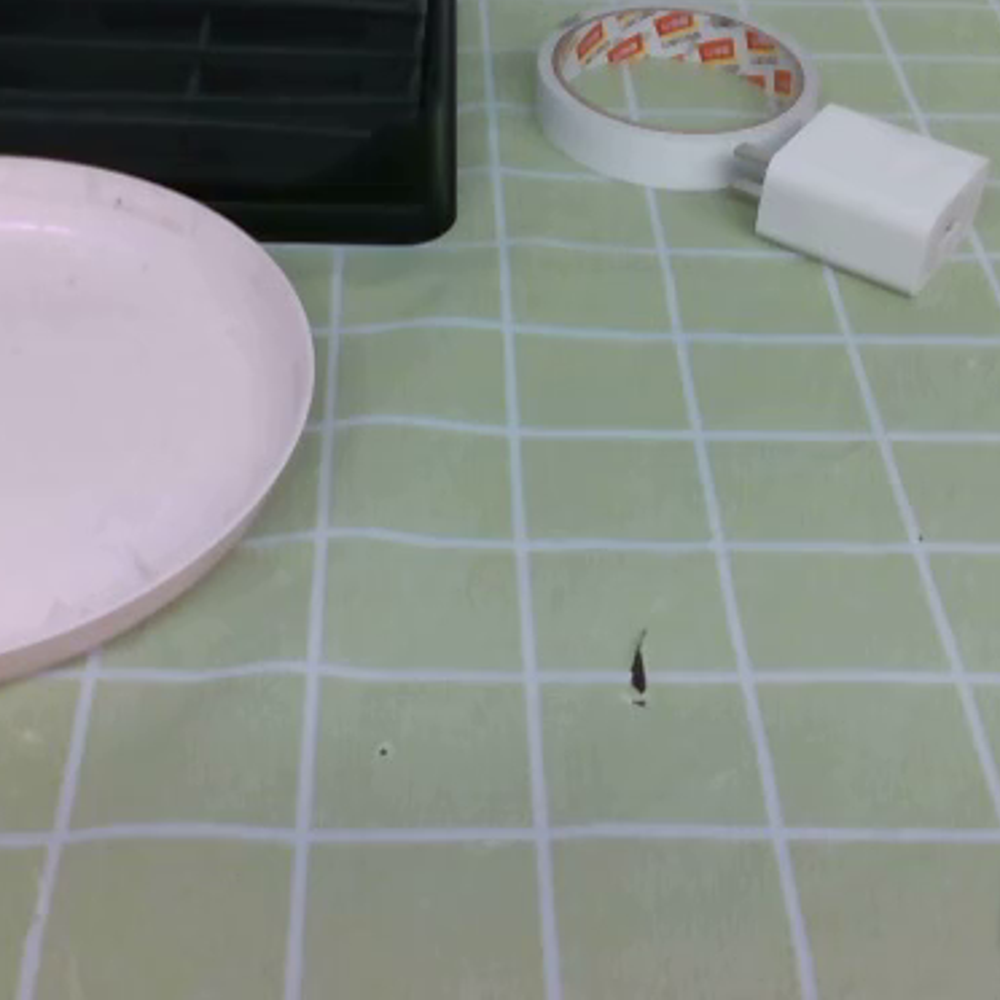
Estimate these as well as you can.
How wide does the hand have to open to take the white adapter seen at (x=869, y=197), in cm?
5 cm
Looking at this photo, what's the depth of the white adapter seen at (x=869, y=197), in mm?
459 mm
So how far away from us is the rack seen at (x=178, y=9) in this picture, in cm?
51 cm
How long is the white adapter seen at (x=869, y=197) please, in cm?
7 cm
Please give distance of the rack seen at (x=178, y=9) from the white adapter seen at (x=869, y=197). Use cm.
22 cm
